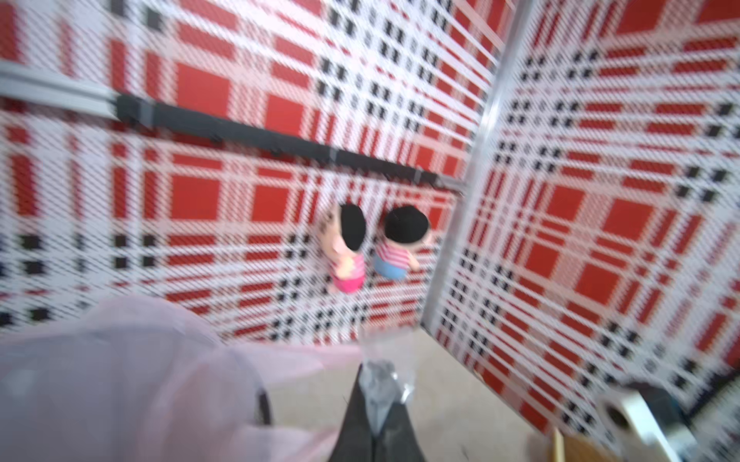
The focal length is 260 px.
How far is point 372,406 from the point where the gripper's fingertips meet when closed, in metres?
0.025

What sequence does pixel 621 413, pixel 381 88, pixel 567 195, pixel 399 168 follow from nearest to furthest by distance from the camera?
1. pixel 621 413
2. pixel 381 88
3. pixel 399 168
4. pixel 567 195

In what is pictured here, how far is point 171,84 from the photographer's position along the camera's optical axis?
1.113 feet

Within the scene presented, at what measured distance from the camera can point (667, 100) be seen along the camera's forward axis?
49.6cm

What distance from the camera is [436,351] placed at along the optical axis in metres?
0.748

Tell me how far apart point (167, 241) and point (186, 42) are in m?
0.267

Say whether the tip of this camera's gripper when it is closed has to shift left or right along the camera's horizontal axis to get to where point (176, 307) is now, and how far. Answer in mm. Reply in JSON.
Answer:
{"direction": "left", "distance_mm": 184}

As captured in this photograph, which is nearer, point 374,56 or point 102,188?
point 102,188

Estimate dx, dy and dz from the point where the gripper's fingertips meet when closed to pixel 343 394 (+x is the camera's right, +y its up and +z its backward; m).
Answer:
(-0.064, -0.277, -0.452)

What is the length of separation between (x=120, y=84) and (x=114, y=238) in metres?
0.193

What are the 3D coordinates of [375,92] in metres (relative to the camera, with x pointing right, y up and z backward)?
(0.002, 0.251, -0.512)

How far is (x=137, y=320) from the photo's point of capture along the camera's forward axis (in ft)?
0.766

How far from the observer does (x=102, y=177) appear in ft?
1.106

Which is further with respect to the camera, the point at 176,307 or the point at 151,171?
the point at 151,171

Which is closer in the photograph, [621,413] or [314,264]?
[621,413]

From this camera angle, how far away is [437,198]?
0.750 metres

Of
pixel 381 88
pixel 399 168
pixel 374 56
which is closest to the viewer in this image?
pixel 374 56

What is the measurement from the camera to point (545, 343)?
0.639 metres

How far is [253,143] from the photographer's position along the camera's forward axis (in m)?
0.387

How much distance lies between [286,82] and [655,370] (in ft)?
2.735

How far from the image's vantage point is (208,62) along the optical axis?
0.353 meters

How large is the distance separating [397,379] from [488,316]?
76.8cm

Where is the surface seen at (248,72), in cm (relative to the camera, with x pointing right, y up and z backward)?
(-18.4, 21.4, -38.2)

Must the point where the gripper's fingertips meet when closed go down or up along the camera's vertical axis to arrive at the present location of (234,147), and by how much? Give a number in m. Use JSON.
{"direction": "up", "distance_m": 0.171}

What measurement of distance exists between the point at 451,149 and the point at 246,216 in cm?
53.2

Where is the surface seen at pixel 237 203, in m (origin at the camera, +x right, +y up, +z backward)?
(-0.235, 0.041, -0.448)

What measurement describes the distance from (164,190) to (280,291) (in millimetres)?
279
